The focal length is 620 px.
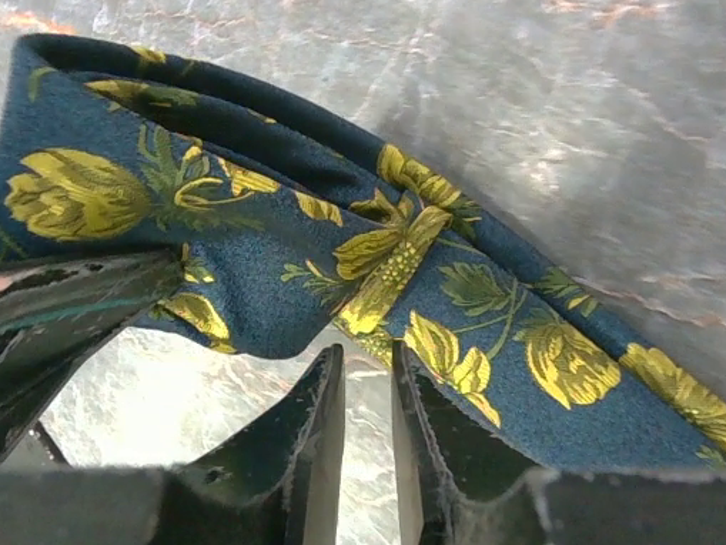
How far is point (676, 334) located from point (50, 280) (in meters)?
0.140

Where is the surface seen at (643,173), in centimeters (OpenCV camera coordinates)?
(7.0, -2.5, 15.2)

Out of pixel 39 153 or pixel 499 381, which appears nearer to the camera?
pixel 39 153

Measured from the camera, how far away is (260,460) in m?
0.082

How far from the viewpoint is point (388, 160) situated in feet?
0.539

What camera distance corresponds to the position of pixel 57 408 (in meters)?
0.293

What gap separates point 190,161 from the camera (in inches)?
4.40

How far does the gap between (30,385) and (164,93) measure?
0.066 metres

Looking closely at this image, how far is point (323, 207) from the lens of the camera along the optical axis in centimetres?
12.6

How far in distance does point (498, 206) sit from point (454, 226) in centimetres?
1.6

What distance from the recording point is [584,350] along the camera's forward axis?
0.499ft

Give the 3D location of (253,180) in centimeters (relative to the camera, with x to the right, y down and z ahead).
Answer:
(-2.1, -1.7, 11.7)

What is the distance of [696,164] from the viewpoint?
146 millimetres

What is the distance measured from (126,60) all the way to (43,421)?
23.6cm

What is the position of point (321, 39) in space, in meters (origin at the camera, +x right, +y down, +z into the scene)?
(-0.013, -0.075, 0.200)

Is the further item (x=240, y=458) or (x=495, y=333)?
(x=495, y=333)

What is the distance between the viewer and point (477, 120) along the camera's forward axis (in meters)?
0.174

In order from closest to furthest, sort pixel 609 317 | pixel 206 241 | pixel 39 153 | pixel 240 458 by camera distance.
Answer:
pixel 240 458 → pixel 39 153 → pixel 206 241 → pixel 609 317

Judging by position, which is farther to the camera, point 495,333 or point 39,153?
point 495,333

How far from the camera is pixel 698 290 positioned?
14.8cm

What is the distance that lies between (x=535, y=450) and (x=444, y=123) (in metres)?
0.095

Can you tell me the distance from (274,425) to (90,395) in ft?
0.711

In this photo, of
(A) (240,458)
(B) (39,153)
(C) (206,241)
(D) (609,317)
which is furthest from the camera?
(D) (609,317)
